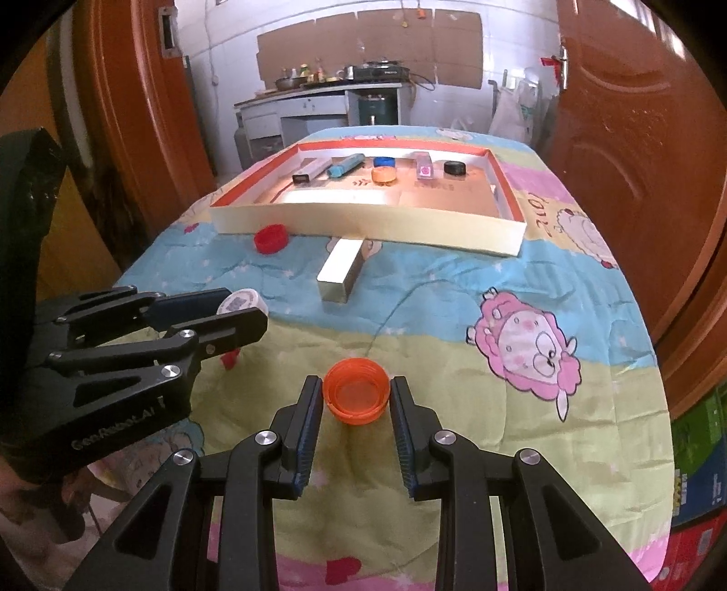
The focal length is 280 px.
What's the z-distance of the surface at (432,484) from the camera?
0.062 meters

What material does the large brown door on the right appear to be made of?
Varnished wood

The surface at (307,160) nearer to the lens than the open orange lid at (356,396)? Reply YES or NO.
NO

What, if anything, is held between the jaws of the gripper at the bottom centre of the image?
The gripper is holding a round, orange-red cap-like object between its two jaws.

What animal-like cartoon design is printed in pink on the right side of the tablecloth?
A fluffy pink sheep

